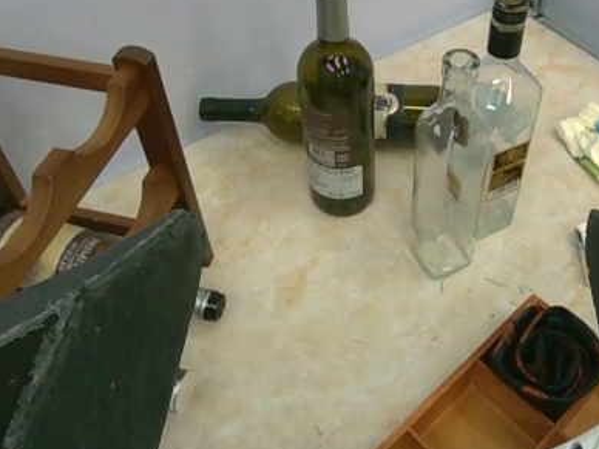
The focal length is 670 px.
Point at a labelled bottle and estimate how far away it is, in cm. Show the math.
Pixel: (334, 70)
Endpoints: (300, 88), (373, 86)
Span in the image = √((373 - 300)² + (88 - 86)²) = 73 px
Real span ≈ 6.9 cm
Distance from the camera = focal length · real span / span in the image = 670 · 6.9 / 73 = 63.3 cm
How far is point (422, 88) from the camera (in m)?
0.798
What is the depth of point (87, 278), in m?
0.101
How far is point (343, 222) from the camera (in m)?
0.737
